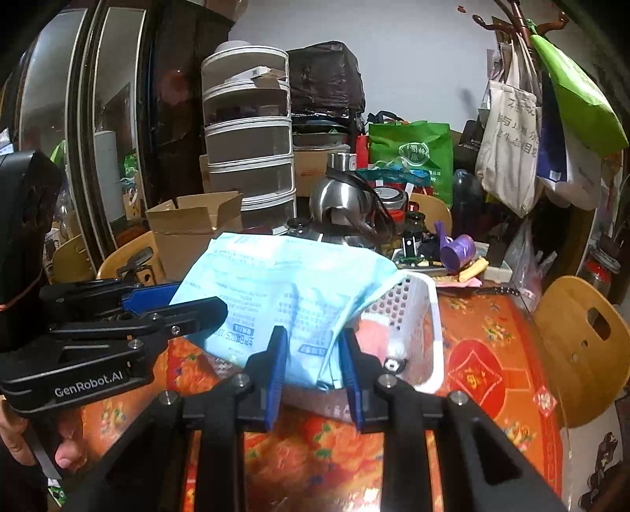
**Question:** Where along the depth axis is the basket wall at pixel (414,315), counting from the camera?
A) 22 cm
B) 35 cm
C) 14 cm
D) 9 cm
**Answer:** B

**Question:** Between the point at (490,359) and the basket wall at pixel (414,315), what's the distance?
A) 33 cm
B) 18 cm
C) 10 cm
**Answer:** B

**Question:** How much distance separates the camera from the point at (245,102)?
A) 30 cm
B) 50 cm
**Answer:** B

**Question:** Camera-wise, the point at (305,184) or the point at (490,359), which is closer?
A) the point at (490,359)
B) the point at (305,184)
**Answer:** A

